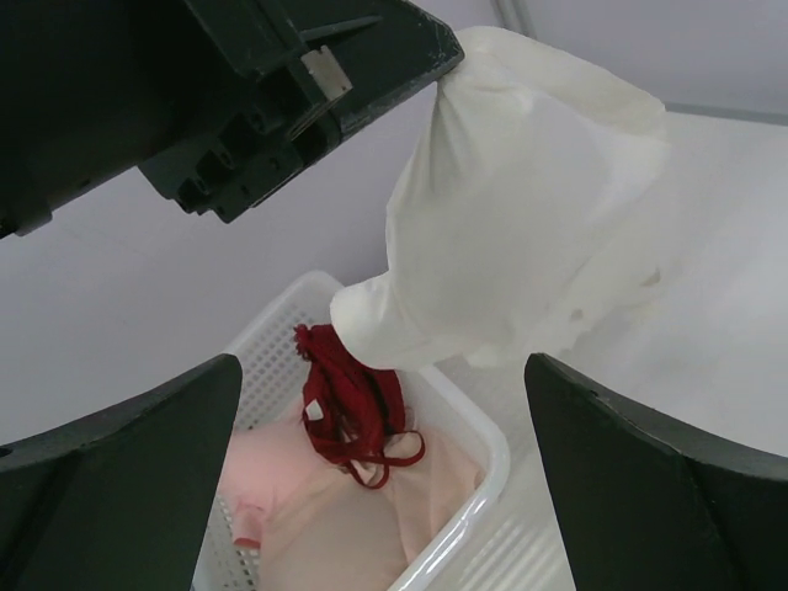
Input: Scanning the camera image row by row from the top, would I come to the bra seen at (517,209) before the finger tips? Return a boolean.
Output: True.
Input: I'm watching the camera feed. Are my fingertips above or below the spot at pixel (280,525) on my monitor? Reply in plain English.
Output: In the image, the fingertips are above the spot at pixel (280,525).
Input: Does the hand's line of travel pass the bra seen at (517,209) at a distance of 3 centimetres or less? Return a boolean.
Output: False
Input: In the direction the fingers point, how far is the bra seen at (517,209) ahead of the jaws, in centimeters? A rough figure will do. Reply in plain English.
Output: Around 6 centimetres forward.
